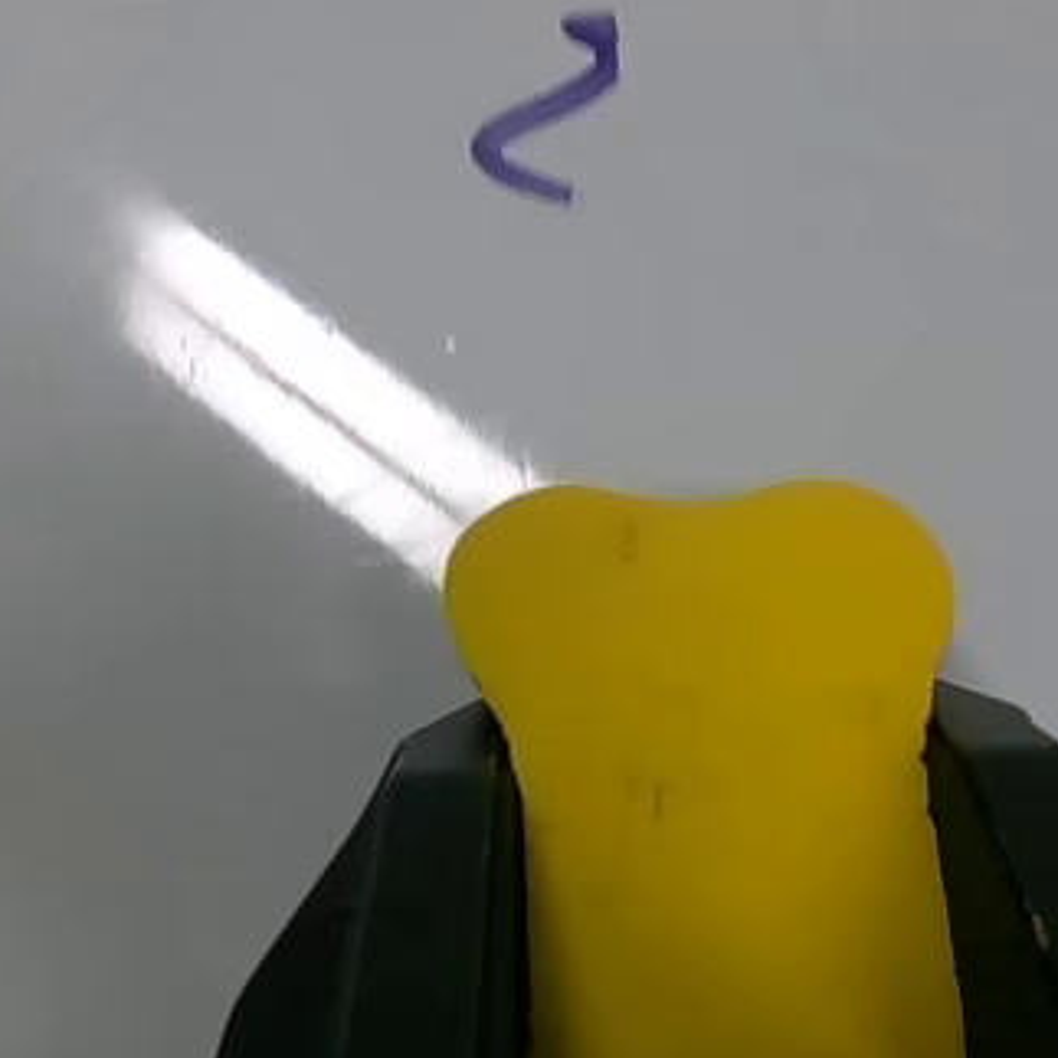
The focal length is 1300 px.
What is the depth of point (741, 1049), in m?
0.075
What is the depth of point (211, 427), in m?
0.120
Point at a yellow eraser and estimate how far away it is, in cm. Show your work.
Position in the image: (725, 817)
Opposite edges: (532, 970), (949, 925)
Size in the image = √((949 - 532)² + (970 - 925)²) = 419 px
Actual size ≈ 2.6 cm
Distance = focal length × actual size / size in the image = 1300 × 2.6 / 419 = 8.1 cm
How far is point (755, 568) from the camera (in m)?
0.092
